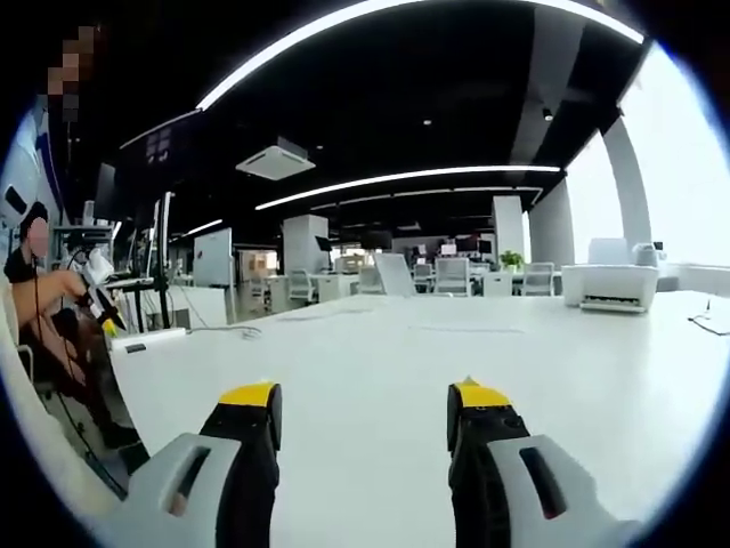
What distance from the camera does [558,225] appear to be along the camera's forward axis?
3664mm

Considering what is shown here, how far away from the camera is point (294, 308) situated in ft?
13.83

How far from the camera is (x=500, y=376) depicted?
27.4 centimetres

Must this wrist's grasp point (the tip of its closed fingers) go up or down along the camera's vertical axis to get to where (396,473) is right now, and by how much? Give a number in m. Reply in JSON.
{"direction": "down", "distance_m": 0.091}

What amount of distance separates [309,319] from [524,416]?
626 millimetres

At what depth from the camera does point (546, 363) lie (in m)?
0.28

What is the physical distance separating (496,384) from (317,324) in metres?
0.49

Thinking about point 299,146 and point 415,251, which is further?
point 415,251

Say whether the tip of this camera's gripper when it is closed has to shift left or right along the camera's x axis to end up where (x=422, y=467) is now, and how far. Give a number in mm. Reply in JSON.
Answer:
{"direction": "right", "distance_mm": 34}

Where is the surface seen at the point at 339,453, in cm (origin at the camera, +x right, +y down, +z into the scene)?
(-2.1, 14.7, 16.0)

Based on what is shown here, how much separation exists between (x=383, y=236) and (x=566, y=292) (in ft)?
12.39

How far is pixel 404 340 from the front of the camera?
0.48 metres

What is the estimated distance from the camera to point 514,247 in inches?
184.96

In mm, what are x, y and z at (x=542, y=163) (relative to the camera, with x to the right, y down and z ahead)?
(3267, -2078, 3128)

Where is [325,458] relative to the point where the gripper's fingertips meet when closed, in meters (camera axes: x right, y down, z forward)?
(-0.042, 0.092, 0.025)

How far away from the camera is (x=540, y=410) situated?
17.3 cm

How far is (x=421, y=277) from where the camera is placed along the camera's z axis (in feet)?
17.83

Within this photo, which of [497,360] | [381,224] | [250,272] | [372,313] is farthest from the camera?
[381,224]

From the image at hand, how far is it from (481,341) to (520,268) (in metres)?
3.42

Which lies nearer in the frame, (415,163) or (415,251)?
(415,163)

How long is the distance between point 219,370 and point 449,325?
1.711 ft

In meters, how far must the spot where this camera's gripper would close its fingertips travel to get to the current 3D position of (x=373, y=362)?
0.26

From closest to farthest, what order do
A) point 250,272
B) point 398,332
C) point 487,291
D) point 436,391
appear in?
point 436,391, point 398,332, point 487,291, point 250,272

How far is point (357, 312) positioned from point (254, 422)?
2.456ft

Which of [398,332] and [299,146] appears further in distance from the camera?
[299,146]

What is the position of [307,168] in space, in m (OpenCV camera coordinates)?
(-0.879, -1.691, 3.394)

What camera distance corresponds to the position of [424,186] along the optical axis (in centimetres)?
478.5
